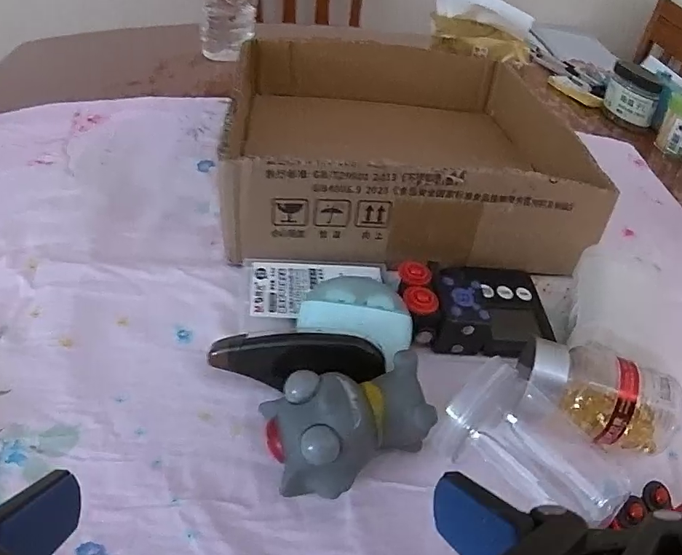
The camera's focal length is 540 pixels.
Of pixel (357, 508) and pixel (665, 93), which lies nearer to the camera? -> pixel (357, 508)
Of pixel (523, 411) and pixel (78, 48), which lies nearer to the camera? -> pixel (523, 411)
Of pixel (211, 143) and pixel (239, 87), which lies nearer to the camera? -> pixel (239, 87)
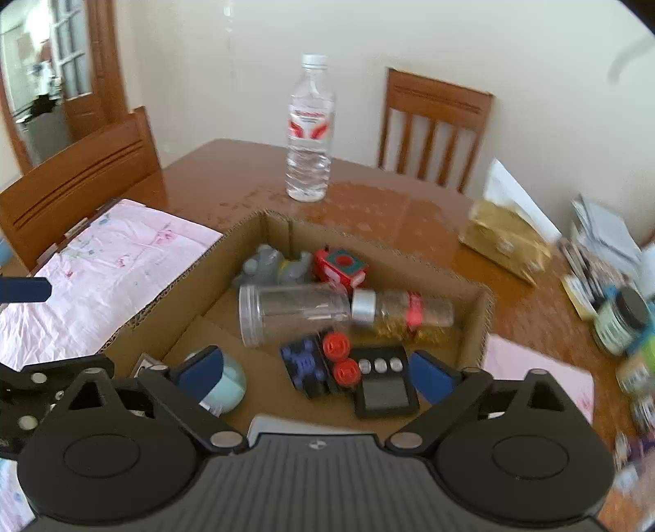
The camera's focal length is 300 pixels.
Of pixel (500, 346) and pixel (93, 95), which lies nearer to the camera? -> pixel (500, 346)
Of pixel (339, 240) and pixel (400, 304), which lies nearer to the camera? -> pixel (400, 304)
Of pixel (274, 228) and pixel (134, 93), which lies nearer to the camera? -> pixel (274, 228)
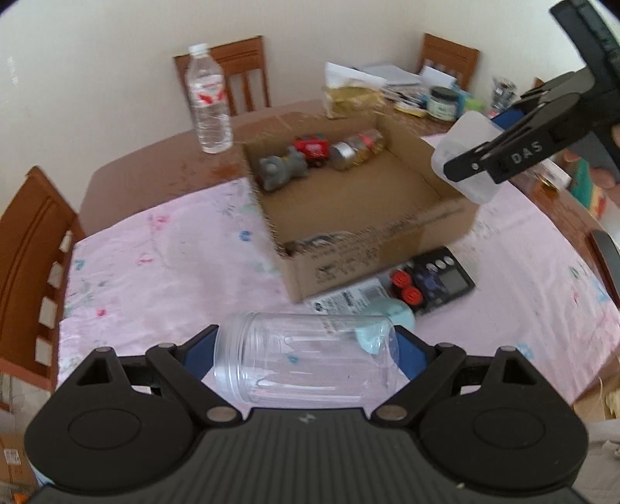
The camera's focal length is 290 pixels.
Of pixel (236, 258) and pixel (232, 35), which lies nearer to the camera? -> pixel (236, 258)
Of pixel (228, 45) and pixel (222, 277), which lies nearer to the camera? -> pixel (222, 277)
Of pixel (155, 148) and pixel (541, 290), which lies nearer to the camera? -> pixel (541, 290)
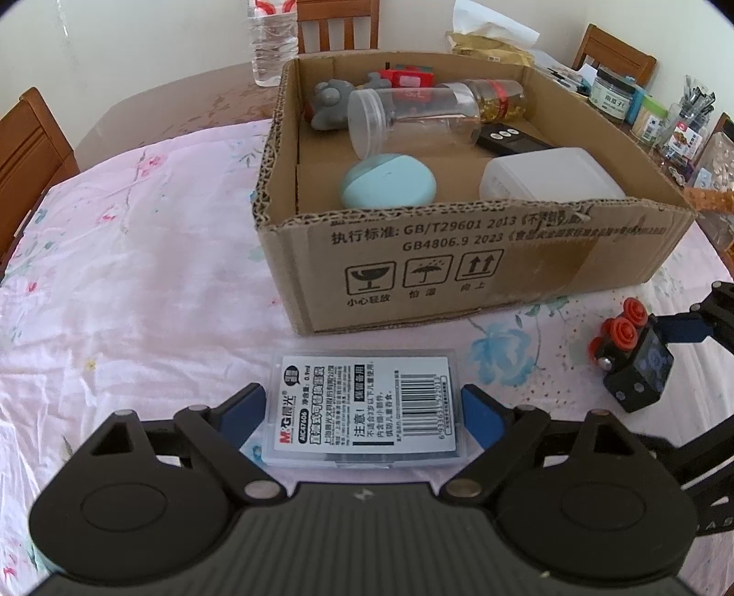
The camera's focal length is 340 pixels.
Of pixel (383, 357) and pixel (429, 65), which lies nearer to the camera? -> pixel (383, 357)
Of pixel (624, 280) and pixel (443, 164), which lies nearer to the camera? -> pixel (624, 280)
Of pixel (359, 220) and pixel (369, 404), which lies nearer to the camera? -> pixel (359, 220)
